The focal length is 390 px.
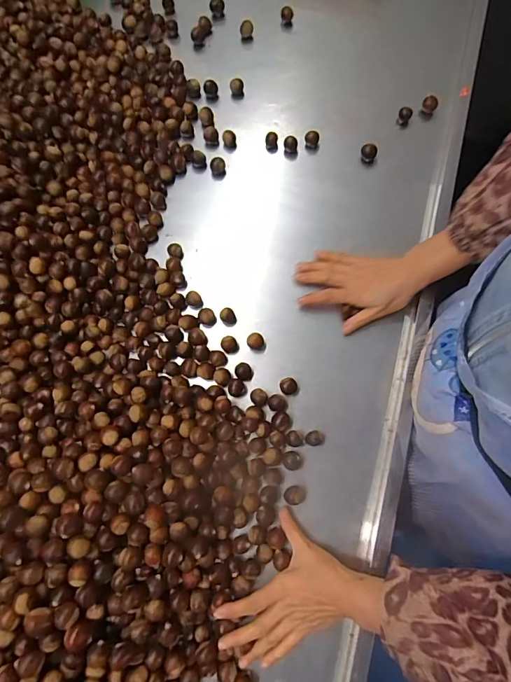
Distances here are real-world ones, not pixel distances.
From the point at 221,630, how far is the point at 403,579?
0.22 m

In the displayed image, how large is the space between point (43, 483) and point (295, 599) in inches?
12.07

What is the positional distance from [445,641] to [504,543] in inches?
4.51

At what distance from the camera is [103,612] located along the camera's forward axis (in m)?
0.41

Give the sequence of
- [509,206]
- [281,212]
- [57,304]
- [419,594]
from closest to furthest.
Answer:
[419,594], [509,206], [57,304], [281,212]

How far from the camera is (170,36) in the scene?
66.4cm

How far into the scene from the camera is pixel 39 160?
0.58 metres

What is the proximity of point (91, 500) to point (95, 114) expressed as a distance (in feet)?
1.81

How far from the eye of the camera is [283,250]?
0.57 metres

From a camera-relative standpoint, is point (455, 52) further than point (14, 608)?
Yes

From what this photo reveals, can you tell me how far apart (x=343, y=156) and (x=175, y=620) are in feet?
2.14

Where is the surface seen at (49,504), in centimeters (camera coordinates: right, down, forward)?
(-22.7, 18.0, 43.4)

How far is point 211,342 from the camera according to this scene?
1.821 ft

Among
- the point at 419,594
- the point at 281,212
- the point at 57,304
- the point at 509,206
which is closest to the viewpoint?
the point at 419,594

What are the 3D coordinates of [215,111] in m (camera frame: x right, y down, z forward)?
(-0.065, -0.370, 0.636)

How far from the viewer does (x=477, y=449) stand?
382 millimetres

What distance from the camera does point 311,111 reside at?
622 millimetres

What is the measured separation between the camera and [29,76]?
23.98 inches

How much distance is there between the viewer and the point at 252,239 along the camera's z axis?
22.97 inches

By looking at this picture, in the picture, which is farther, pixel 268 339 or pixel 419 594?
pixel 268 339

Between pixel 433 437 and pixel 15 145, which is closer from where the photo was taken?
pixel 433 437

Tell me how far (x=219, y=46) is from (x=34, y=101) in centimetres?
31.7

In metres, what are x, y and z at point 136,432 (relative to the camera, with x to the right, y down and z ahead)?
(-0.143, 0.109, 0.473)
